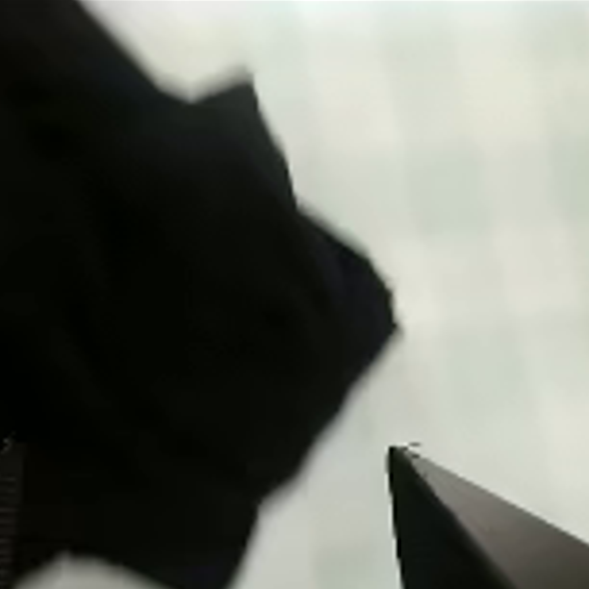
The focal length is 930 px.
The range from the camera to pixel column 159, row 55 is 38.6 cm.
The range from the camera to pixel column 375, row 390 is 38.7 cm.
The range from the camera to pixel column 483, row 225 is 42.4 cm.
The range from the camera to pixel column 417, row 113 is 42.5 cm.
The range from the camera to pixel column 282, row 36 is 40.8 cm.
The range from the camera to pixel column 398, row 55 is 42.7 cm.
